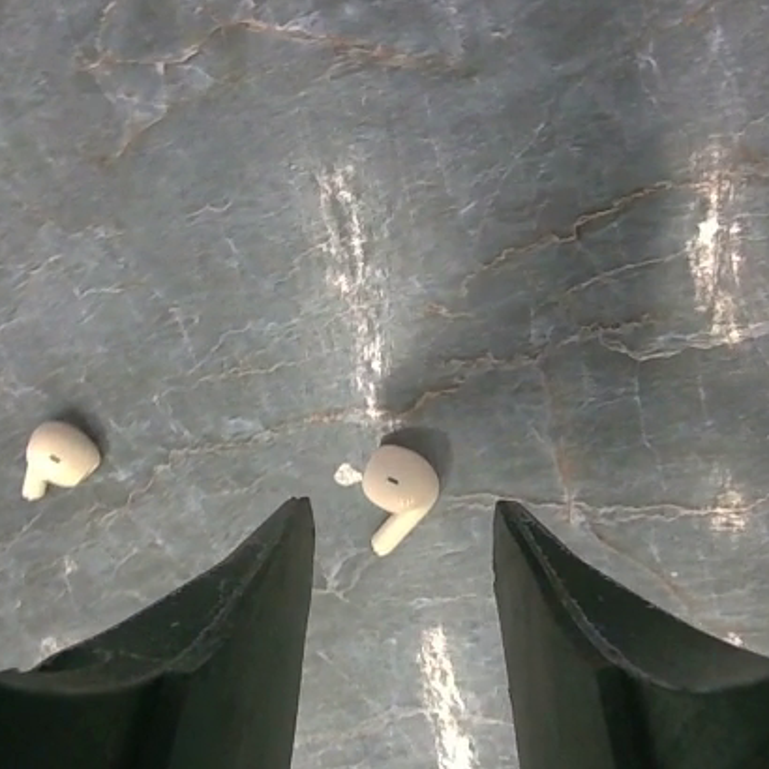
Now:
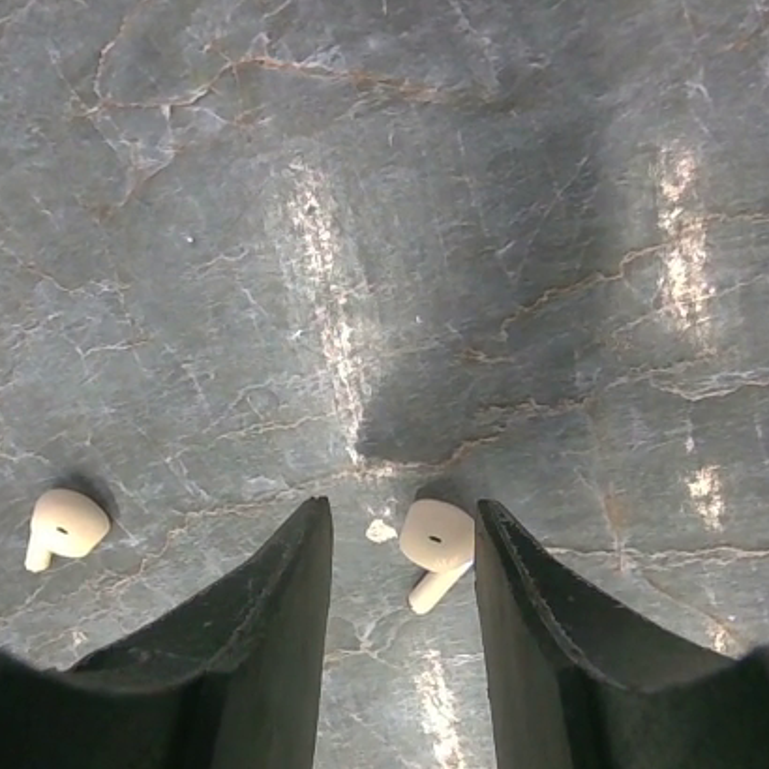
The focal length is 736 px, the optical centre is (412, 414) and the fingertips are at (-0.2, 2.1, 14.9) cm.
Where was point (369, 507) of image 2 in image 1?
[338, 451]
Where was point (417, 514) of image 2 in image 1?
[379, 458]
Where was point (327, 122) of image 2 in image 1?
[306, 84]
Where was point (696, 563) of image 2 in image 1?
[642, 519]
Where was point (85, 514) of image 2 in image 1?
[77, 446]
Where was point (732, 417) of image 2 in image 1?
[676, 378]
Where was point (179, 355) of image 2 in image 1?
[166, 299]
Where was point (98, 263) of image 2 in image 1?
[96, 210]
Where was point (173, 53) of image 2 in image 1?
[168, 14]
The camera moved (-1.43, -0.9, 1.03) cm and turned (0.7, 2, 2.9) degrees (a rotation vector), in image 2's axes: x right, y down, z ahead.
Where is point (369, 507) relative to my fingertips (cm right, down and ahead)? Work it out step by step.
Same point in image 1: (338, 451)
Lens distortion: small
Without the rotation = (338, 451) rotated by (-0.7, -2, -2.9) degrees = (314, 465)
Disparity in x = 314 - 369 = -55 px
Pixels from centre = 314 - 412 = -98 px
Depth = (focal length * move right - pixels from centre * move ahead) / disparity = (736 * (-1.43) - (-98) * 1.03) / (-55) = (-1052.48 - (-100.94)) / (-55) = -951.54 / (-55) = 17.3 cm
Right of the camera = (x - centre x) * depth / focal length = (369 - 412) * 17.3 / 736 = -1.0 cm
Down from the camera = (y - centre y) * depth / focal length = (507 - 414) * 17.3 / 736 = 2.2 cm
Offset = (right, down, depth) - fingertips = (-1.0, 2.2, 17.3) - (-0.2, 2.1, 14.9) = (-0.8, 0.1, 2.4) cm
Would closing now pinch that exact spot? no
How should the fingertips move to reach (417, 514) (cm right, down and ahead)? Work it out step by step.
Same point in image 1: (379, 458)
Lens distortion: small
Without the rotation = (379, 458) rotated by (-0.7, -2, -2.9) degrees = (356, 469)
Disparity in x = 356 - 417 = -61 px
Pixels from centre = 356 - 412 = -56 px
Depth = (focal length * move right - pixels from centre * move ahead) / disparity = (736 * (-1.43) - (-56) * 1.03) / (-61) = (-1052.48 - (-57.68)) / (-61) = -994.8 / (-61) = 16.3 cm
Right of the camera = (x - centre x) * depth / focal length = (417 - 412) * 16.3 / 736 = 0.1 cm
Down from the camera = (y - centre y) * depth / focal length = (514 - 414) * 16.3 / 736 = 2.2 cm
Offset = (right, down, depth) - fingertips = (0.1, 2.2, 16.3) - (-0.2, 2.1, 14.9) = (0.3, 0.1, 1.4) cm
Would closing now pinch that exact spot? maybe
